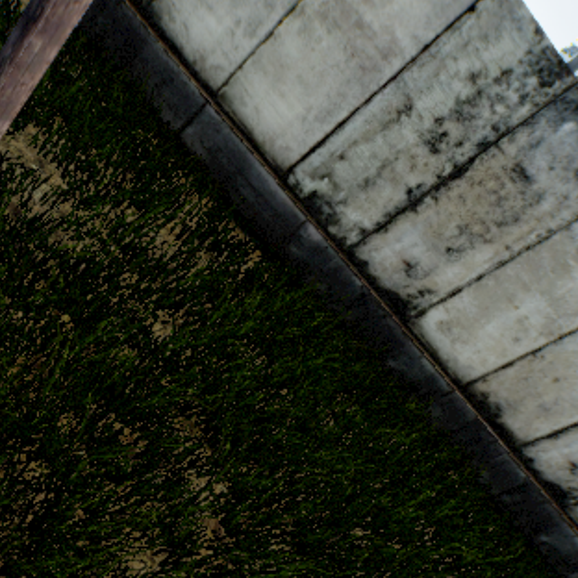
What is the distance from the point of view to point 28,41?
285cm

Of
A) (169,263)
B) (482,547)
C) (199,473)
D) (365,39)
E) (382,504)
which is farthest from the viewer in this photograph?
(482,547)

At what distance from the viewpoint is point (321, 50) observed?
6.79 metres

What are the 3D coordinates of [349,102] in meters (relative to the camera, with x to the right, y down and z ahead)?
(0.63, -2.02, 6.95)

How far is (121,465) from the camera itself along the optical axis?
13.5ft

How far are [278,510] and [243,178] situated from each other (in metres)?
4.08

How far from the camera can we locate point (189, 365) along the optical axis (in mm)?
4848

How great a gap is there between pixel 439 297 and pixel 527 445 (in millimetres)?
2550

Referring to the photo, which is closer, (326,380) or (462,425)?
(326,380)

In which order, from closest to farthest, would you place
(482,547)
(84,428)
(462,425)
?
(84,428), (482,547), (462,425)

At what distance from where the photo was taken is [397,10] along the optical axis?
6.49 m

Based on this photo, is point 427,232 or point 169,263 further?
point 427,232

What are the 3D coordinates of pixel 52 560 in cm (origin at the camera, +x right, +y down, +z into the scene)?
(-134, 154, 310)

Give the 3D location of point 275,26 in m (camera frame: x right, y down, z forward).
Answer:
(-0.19, -2.78, 6.79)

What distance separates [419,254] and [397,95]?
72.9 inches

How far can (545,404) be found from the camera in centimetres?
799

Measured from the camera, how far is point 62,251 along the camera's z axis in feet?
16.2

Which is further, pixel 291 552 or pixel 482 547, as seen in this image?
pixel 482 547

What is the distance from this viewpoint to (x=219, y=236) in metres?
6.67

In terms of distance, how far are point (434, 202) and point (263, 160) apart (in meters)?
2.07

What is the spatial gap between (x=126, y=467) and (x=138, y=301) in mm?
1889

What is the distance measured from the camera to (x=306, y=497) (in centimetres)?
534

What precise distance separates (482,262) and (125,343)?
458 cm
